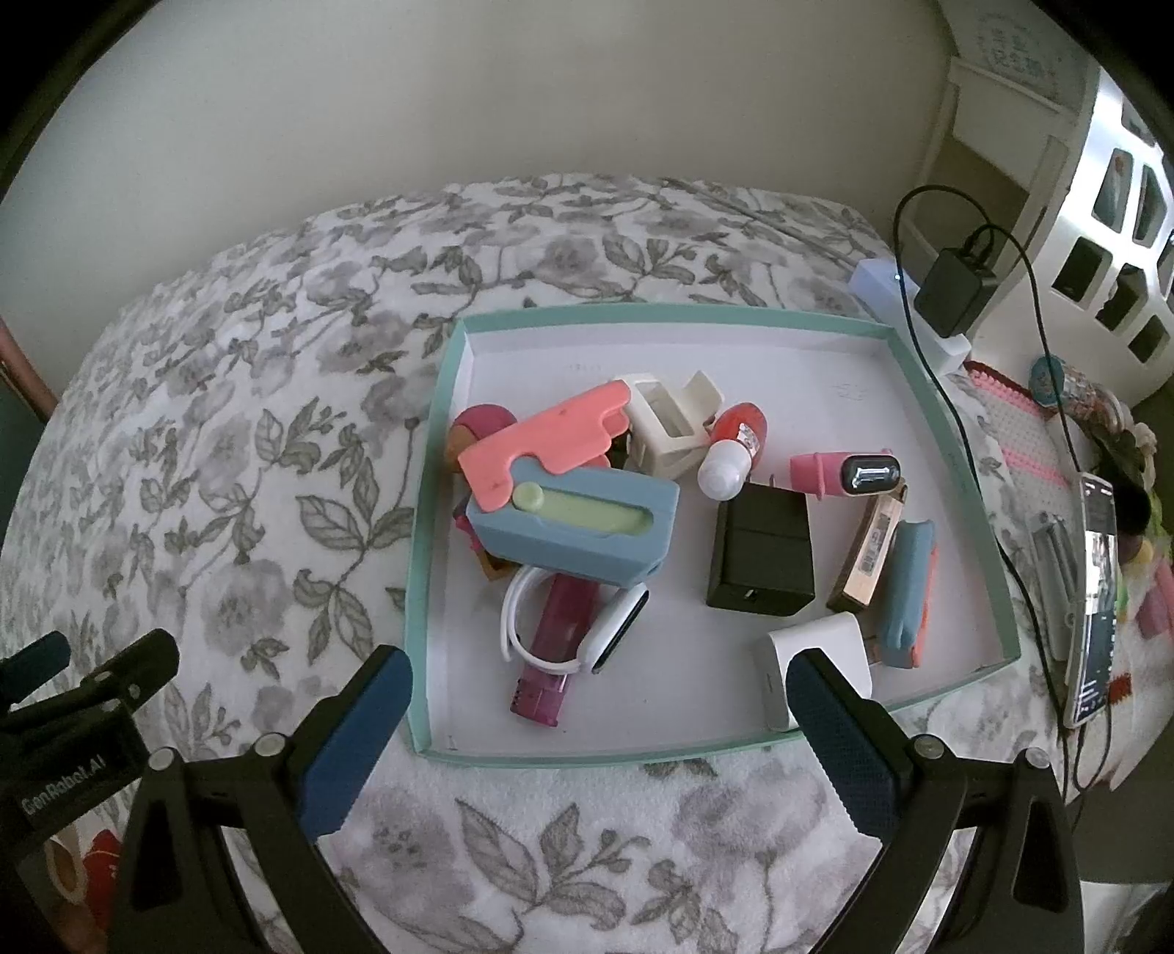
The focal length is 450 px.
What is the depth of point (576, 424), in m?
0.158
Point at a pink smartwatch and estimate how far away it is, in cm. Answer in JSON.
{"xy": [825, 475], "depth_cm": 16.8}
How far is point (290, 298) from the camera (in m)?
0.311
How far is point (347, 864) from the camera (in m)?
0.137
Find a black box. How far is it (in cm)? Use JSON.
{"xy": [760, 571], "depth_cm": 16.7}
